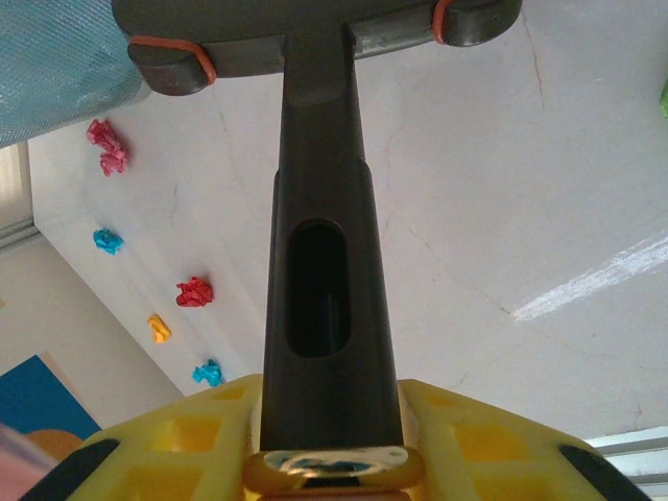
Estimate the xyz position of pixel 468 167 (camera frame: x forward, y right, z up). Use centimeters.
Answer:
(26.2, 8.7, 5.3)

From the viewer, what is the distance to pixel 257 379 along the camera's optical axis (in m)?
0.088

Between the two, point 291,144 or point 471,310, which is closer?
point 291,144

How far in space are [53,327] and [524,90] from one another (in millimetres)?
888

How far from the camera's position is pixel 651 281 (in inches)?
9.17

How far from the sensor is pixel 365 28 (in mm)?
115

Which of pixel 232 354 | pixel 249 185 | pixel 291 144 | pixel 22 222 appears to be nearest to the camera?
pixel 291 144

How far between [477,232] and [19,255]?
2.985ft

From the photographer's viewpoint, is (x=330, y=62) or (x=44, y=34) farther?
(x=44, y=34)

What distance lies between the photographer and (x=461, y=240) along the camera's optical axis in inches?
11.41

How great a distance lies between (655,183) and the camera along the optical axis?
210mm

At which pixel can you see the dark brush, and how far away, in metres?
(324,230), 0.085 metres

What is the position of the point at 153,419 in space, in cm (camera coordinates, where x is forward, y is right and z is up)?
(7.3, -3.2, -3.0)

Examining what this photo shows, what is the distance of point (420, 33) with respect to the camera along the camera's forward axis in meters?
0.117

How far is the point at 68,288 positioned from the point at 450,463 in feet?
3.129

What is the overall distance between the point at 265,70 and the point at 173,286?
1.682 ft

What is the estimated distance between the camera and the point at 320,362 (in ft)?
0.232

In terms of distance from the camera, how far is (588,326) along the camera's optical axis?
0.876ft
